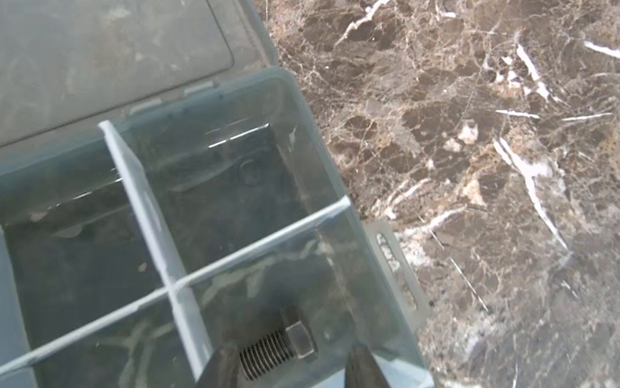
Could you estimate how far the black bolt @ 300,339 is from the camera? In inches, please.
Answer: Maybe 7.1in.
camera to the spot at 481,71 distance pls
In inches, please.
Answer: About 9.4in.
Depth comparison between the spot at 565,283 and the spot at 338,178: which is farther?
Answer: Looks like the spot at 565,283.
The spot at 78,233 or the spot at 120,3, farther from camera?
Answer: The spot at 120,3 is deeper.
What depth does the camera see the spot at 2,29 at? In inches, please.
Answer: Depth: 7.3in.
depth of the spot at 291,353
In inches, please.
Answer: Roughly 7.0in from the viewpoint.
